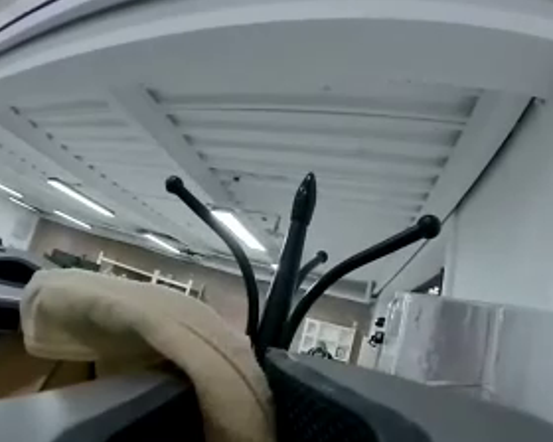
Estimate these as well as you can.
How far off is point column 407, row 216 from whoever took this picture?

Looks like 2.5 m.

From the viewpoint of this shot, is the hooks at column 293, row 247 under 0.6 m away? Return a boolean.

true

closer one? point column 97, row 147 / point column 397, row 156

Should be point column 397, row 156.

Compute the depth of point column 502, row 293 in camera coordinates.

The camera is 1.0 m from point column 502, row 293.

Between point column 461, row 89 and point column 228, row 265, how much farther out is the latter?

4.5 m.

